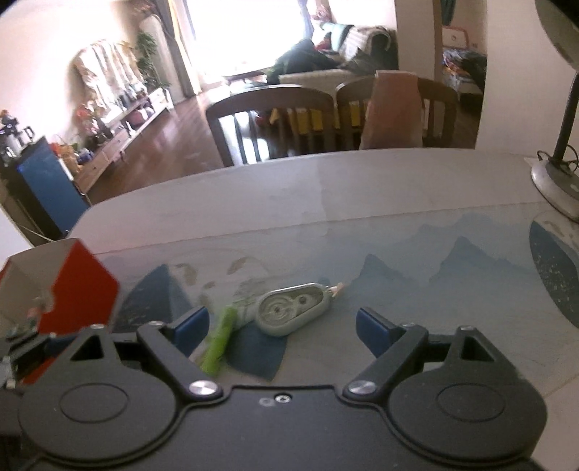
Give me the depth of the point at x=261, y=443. 4.3 cm
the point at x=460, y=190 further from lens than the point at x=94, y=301 Yes
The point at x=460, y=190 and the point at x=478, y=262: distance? 14.5 cm
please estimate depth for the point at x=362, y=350 24.4 cm
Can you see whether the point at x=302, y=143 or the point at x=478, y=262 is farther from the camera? The point at x=302, y=143
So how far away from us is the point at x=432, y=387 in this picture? 5.3 cm
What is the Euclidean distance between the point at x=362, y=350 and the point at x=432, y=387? 20.6 cm
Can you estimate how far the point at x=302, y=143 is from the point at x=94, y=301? 170.2 cm
